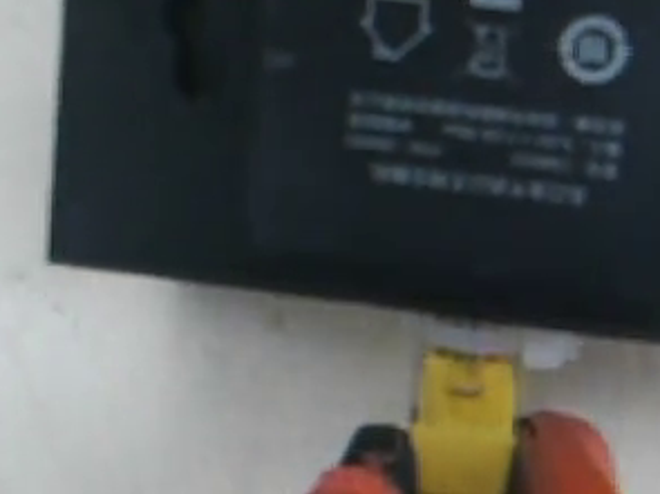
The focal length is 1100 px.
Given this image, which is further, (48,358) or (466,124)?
(48,358)

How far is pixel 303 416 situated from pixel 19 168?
0.048 meters

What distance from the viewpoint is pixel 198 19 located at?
0.108 metres

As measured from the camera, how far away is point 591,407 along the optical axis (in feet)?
0.480

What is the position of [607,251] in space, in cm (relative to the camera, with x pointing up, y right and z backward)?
(0.0, 2.6, -10.3)

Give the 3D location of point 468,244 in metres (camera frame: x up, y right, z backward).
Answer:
(0.000, 0.013, -0.105)

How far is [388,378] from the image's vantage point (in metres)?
0.147

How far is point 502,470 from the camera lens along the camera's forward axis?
0.113 meters

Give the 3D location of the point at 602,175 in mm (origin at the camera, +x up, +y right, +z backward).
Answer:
(7, 26, -101)

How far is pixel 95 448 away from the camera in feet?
0.502

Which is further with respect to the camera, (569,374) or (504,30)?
(569,374)

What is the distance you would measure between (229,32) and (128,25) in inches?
0.40

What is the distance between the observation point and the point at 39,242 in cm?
14.6

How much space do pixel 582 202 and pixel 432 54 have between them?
0.020m

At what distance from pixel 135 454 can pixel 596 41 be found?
0.087 metres

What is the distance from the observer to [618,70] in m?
0.099

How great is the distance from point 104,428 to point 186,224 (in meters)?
0.051

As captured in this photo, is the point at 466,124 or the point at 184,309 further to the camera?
the point at 184,309

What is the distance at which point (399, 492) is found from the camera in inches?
3.90

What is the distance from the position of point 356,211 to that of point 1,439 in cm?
7.1

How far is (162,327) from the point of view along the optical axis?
0.148 m
